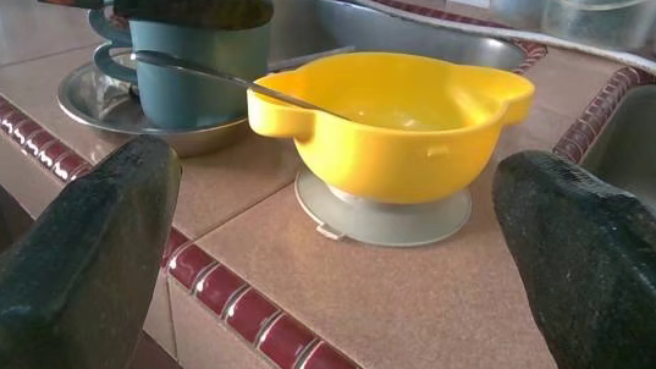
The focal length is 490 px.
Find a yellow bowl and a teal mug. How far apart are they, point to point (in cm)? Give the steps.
Yellow bowl: pixel (431, 116), depth ≈ 28.6 cm
Teal mug: pixel (178, 100), depth ≈ 27.5 cm
Offset in the image plane ≈ 14.5 cm
Depth offset = 28.6 − 27.5 = 1.1 cm
Total distance = √(offset in the image plane² + depth offset²) = √(14.5² + 1.1²) = 14.5 cm
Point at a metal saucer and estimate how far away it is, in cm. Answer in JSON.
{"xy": [97, 100], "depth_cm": 32.5}
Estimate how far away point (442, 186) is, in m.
0.221
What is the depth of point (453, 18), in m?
0.605
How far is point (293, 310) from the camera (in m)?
0.201
